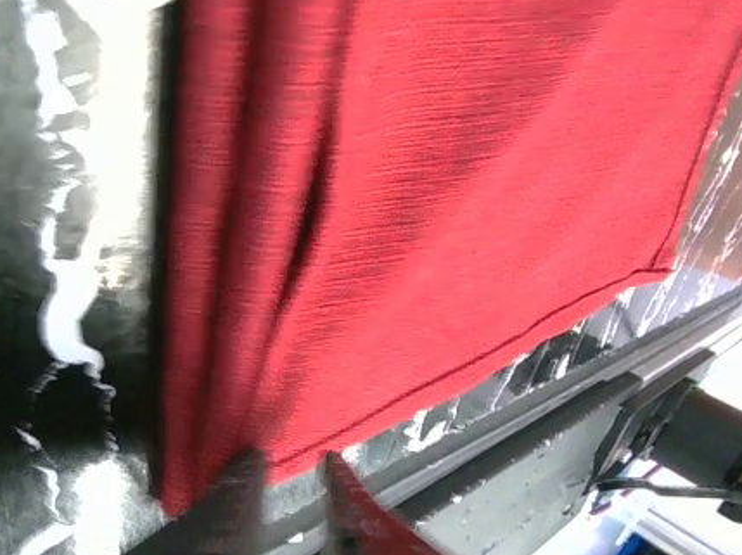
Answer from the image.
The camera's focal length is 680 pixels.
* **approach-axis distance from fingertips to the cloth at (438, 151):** 1.8 inches
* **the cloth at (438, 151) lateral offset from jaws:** 1.2 inches to the right
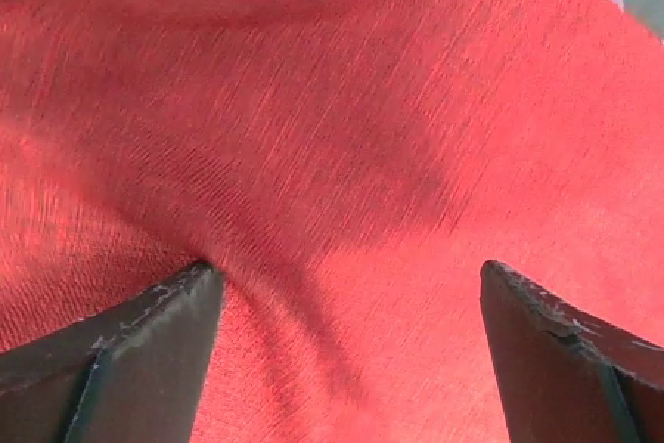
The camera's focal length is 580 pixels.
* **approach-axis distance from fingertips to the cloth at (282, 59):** 1.1 inches
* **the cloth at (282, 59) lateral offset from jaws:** 0.6 inches to the left
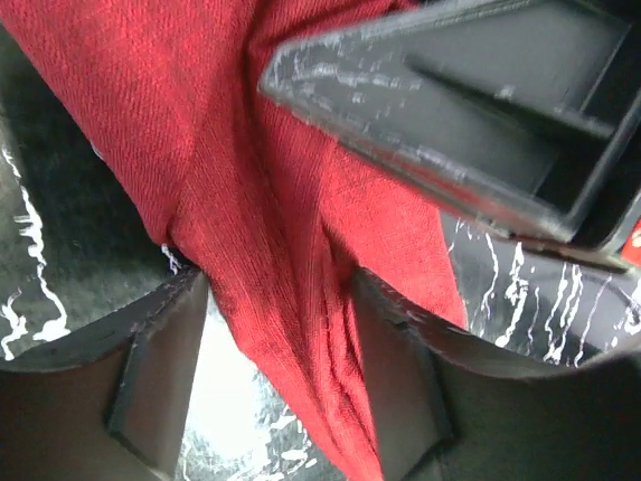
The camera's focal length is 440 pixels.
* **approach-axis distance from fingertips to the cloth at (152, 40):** 0.8 inches
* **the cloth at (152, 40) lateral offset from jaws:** 1.2 inches to the left
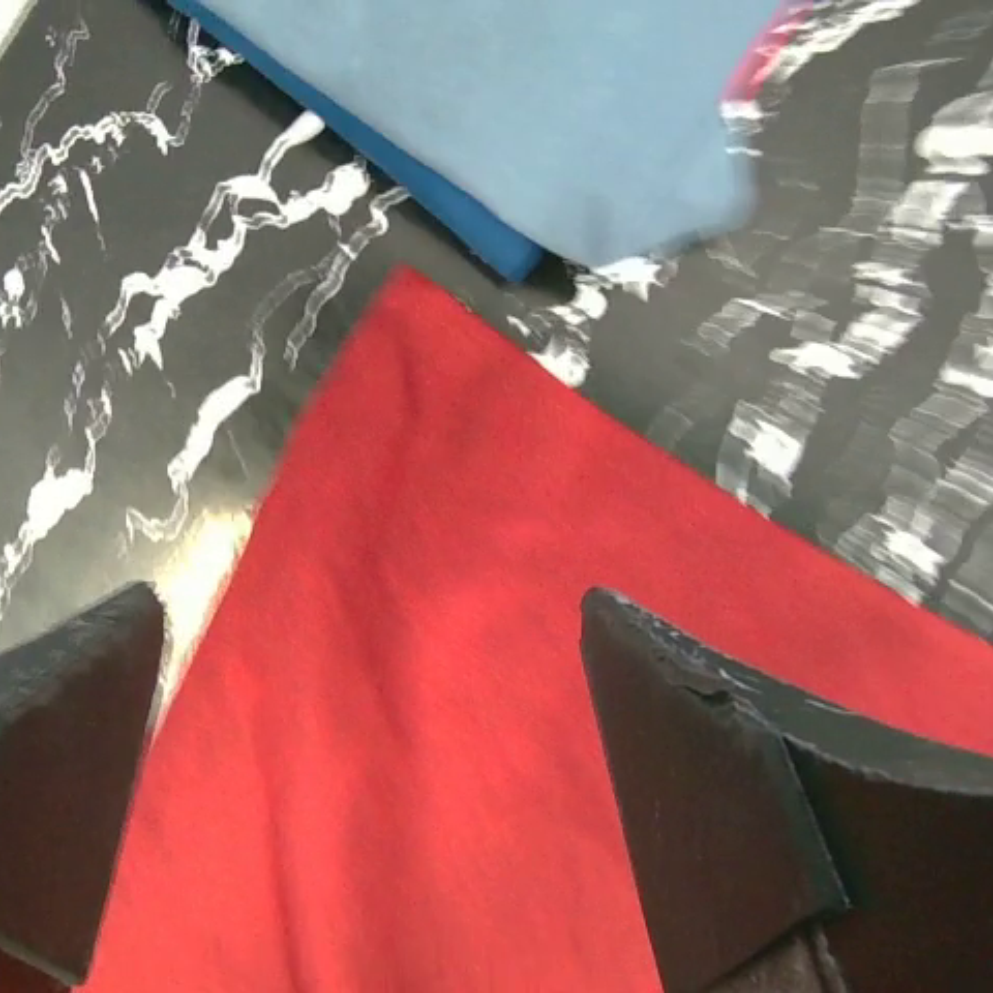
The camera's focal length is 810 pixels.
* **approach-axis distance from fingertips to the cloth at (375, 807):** 1.1 inches
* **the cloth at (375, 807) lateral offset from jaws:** 0.1 inches to the left
